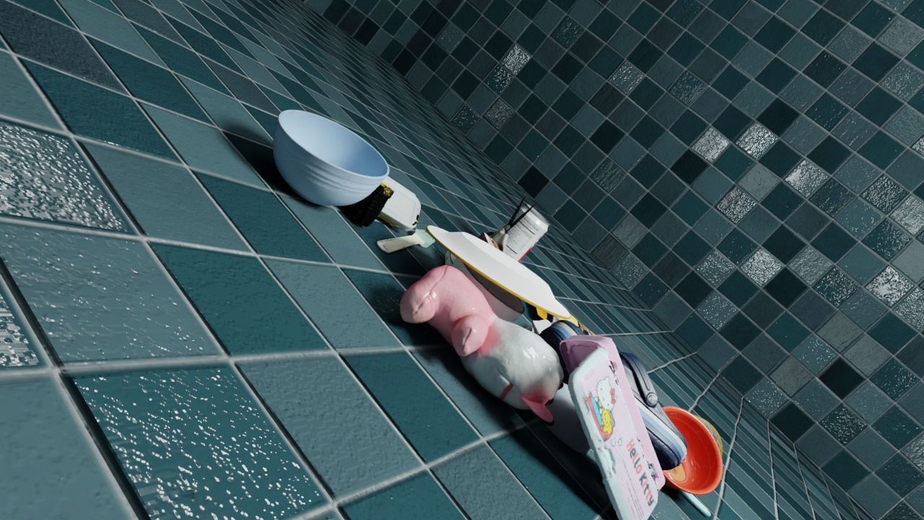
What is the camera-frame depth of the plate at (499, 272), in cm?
90.3
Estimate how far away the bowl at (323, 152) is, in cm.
84.1
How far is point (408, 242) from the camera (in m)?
0.986
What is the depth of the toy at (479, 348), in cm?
75.1
